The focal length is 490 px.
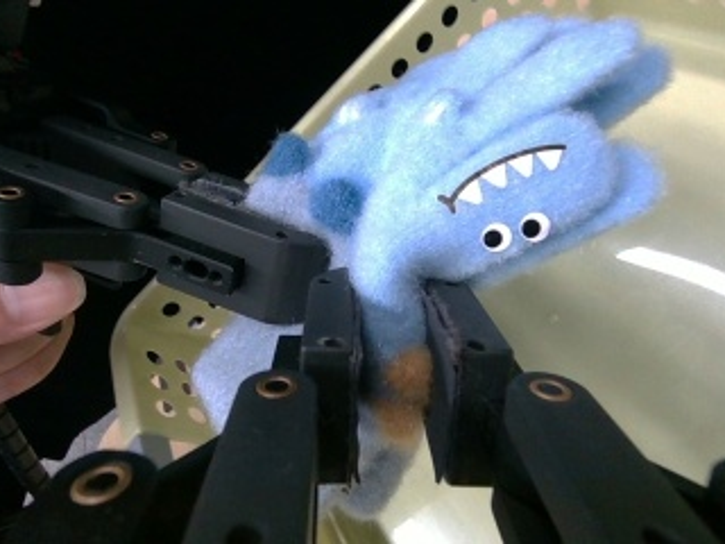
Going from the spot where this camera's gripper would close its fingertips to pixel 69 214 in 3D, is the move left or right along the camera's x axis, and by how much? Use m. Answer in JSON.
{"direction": "left", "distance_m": 0.066}

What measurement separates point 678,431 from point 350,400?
0.474ft

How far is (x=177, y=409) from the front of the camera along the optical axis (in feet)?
0.662

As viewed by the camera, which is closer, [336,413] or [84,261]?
[336,413]

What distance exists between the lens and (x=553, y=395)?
0.064 metres

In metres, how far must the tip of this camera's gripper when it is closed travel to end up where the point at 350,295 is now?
0.027

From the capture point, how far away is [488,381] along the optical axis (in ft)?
0.230

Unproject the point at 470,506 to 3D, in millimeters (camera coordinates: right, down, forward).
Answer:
(40, 88, 187)

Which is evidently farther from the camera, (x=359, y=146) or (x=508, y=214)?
(x=359, y=146)

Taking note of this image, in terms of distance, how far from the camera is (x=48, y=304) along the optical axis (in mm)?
115

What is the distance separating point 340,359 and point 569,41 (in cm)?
6.6

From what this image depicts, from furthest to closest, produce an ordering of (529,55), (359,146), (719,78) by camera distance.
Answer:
(719,78) → (359,146) → (529,55)

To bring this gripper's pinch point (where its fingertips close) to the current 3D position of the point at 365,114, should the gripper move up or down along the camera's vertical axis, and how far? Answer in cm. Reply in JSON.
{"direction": "up", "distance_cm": 4.1}

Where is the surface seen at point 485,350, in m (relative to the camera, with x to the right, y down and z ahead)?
(0.017, 0.011, 0.070)

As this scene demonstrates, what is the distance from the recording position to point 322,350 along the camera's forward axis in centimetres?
6.8

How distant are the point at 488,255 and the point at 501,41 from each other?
1.65 inches

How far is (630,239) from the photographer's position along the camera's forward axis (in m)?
0.201

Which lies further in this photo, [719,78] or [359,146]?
[719,78]

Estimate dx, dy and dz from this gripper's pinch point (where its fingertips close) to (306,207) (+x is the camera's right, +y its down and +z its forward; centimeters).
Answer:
(-1.6, -2.2, 0.9)

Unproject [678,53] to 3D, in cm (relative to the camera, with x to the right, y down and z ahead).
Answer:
(14.0, -9.7, 22.5)

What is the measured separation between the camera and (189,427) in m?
0.199

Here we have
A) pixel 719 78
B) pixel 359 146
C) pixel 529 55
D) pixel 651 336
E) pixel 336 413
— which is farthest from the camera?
pixel 719 78

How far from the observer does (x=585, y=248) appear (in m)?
0.209

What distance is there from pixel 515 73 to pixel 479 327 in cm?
4.6

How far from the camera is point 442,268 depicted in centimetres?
8.9

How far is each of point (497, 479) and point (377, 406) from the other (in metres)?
0.023

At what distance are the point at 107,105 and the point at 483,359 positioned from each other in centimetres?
14.3
